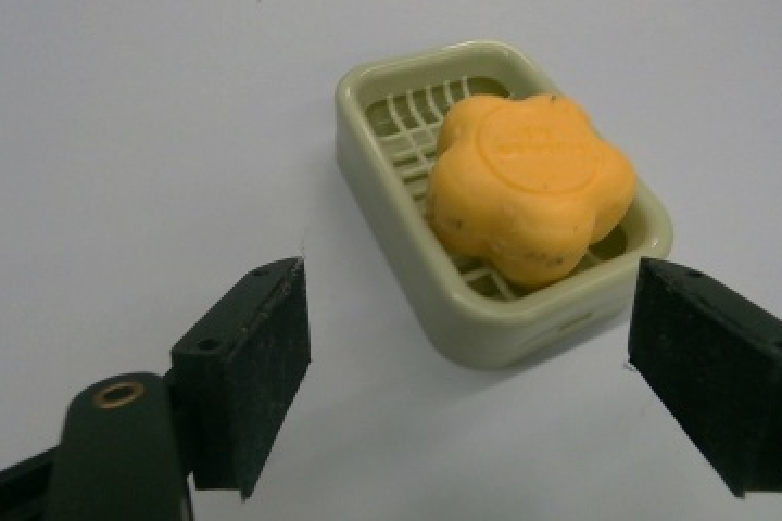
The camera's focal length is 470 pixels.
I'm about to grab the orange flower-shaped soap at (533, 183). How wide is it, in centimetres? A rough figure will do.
About 6 centimetres.
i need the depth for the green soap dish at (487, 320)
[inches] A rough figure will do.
Depth: 5 inches.
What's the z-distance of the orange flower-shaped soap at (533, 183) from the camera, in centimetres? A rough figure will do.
13 centimetres, roughly.
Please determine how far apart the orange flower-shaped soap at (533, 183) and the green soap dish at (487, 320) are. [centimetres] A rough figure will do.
Approximately 4 centimetres.
